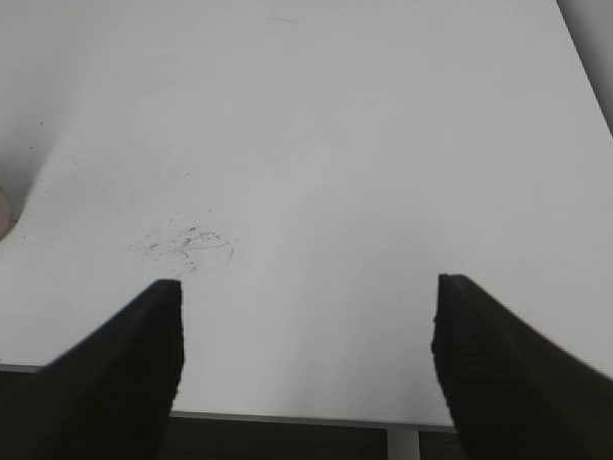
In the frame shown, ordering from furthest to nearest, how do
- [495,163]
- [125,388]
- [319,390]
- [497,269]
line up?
[495,163]
[497,269]
[319,390]
[125,388]

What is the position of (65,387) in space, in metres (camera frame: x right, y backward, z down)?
(-0.036, -0.077, 0.023)

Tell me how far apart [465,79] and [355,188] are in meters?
0.187

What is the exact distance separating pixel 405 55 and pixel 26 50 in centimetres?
41.4

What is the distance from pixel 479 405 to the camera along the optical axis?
0.096 metres

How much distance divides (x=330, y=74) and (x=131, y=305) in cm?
45.8

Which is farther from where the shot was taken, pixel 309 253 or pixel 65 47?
pixel 65 47

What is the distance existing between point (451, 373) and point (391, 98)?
426 millimetres

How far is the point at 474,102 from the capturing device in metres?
0.494

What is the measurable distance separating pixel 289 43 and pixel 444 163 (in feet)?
0.751

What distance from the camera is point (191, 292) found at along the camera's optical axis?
0.386m

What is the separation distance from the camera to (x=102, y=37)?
56.2cm

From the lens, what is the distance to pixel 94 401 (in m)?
0.076

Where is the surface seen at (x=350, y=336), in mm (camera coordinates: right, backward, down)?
(32, -365, 77)

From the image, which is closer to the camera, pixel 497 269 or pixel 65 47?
pixel 497 269

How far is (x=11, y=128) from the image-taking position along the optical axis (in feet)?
1.596

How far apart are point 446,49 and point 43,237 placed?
438 mm

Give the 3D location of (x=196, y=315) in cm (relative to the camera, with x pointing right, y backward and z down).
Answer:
(-8.1, -37.5, 6.3)

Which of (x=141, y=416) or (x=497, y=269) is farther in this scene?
(x=497, y=269)

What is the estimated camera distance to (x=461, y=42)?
54.7cm

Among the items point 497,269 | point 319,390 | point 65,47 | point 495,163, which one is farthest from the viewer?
point 65,47

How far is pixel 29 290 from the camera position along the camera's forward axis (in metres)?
0.390

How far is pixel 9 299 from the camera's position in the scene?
386 mm
